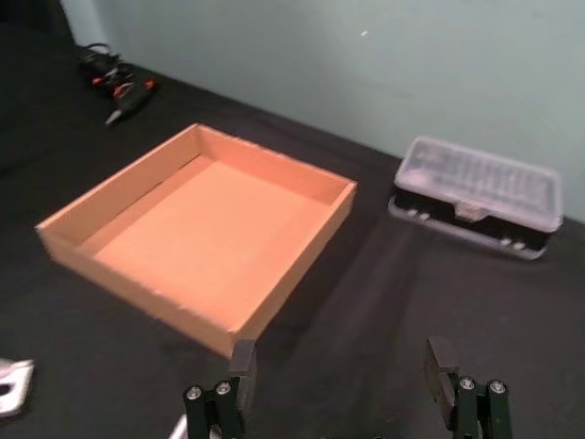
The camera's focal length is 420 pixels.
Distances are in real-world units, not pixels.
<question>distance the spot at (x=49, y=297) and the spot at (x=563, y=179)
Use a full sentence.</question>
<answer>The distance separating the spot at (x=49, y=297) and the spot at (x=563, y=179) is roughly 74.0cm.</answer>
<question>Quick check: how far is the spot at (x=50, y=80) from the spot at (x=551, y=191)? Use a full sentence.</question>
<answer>Going straight from the spot at (x=50, y=80) to the spot at (x=551, y=191) covers 67.5cm.</answer>
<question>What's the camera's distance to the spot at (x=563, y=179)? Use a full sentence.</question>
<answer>The camera's distance to the spot at (x=563, y=179) comes out to 67.7cm.</answer>
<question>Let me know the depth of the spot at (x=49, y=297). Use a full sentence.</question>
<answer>The spot at (x=49, y=297) has a depth from the camera of 34.8cm.</answer>
